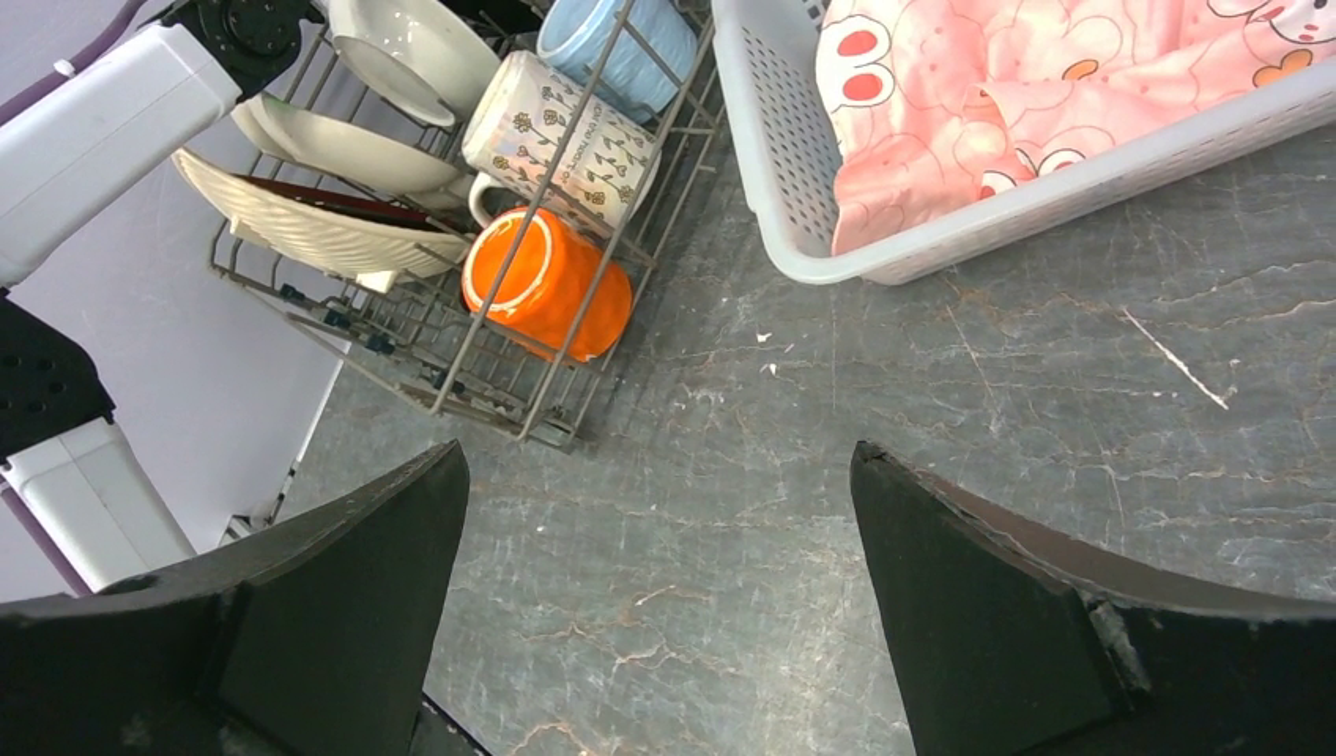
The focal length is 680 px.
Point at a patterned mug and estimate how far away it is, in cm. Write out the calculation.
Pixel: (522, 118)
Opposite edges: (473, 118), (629, 216)
Span in pixels = √((629 - 473)² + (216 - 118)²) = 184 px
Real span ≈ 12.1 cm
Depth = focal length · real span / span in pixels = 680 · 12.1 / 184 = 44.7 cm
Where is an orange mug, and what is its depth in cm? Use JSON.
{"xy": [549, 276], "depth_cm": 42.5}
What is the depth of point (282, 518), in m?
0.736
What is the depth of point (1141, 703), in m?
0.060
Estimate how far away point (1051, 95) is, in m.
0.346
